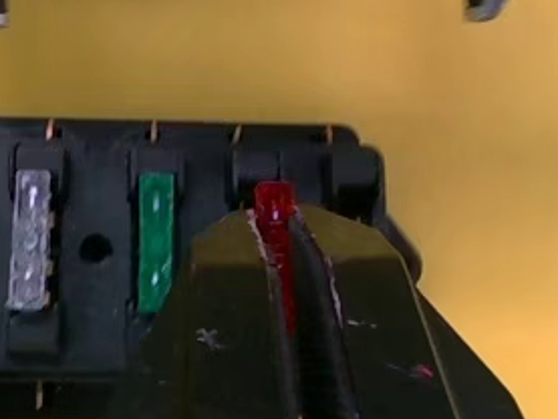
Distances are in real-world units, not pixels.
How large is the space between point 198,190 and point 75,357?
0.03m

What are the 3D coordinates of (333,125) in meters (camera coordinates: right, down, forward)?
(0.010, -0.015, 0.142)

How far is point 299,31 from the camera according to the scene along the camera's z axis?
15.7 centimetres

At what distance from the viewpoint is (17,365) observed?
118 mm

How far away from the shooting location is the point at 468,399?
0.222 ft

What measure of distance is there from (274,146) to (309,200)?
0.01 metres

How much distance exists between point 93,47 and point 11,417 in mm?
69

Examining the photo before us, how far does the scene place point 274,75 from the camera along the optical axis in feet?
0.51

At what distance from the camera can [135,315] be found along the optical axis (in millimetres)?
122

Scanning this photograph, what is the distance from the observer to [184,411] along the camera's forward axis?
64 mm

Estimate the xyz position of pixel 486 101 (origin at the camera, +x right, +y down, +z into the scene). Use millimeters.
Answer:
(41, -21, 159)

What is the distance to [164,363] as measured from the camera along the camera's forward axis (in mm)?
69

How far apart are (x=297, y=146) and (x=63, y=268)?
43 mm

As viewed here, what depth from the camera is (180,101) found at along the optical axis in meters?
0.15

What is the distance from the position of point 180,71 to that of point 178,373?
0.09m

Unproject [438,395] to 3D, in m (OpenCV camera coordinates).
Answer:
(0.013, 0.015, 0.067)

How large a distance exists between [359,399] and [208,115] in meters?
0.10

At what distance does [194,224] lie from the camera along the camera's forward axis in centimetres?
12.8
